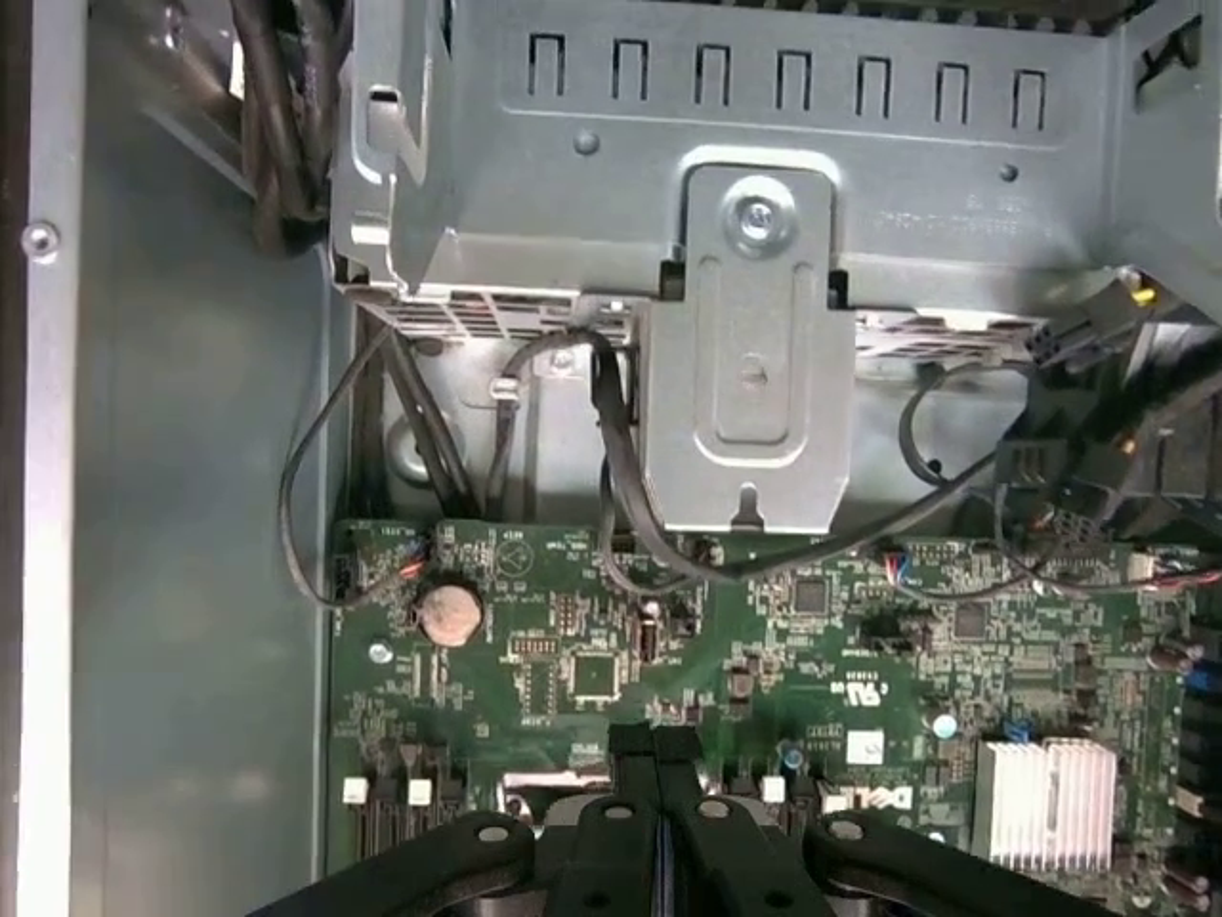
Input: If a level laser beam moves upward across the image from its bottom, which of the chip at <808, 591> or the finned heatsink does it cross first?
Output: The finned heatsink
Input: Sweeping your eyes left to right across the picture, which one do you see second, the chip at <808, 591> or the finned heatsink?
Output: The finned heatsink
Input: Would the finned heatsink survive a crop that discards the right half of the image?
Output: No
